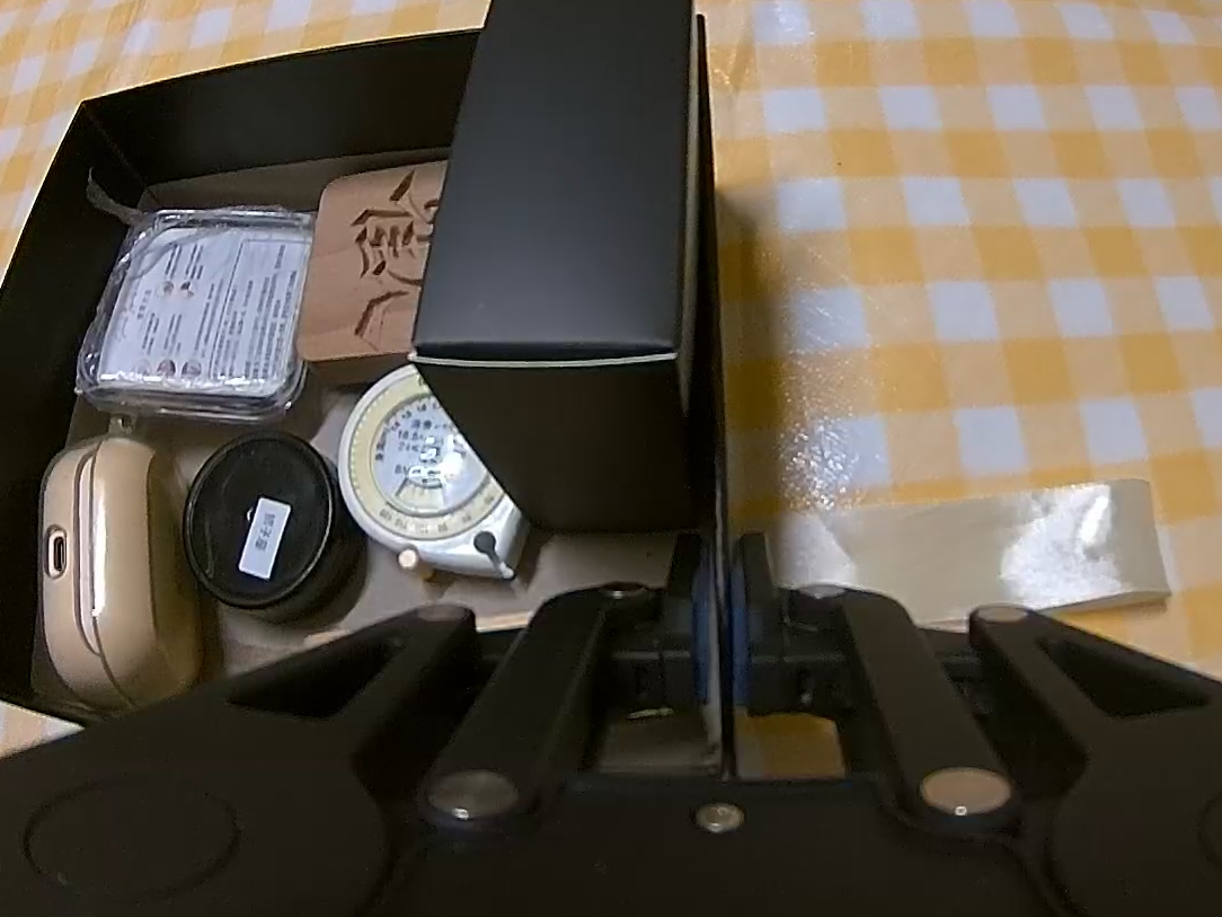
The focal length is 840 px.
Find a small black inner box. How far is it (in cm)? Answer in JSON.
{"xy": [554, 332], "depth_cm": 12.3}
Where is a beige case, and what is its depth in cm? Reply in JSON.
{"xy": [122, 607], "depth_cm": 15.7}
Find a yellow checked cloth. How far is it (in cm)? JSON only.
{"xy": [1043, 220], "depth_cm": 25.1}
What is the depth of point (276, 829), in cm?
4.5
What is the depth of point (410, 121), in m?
0.225
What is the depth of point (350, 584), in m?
0.199
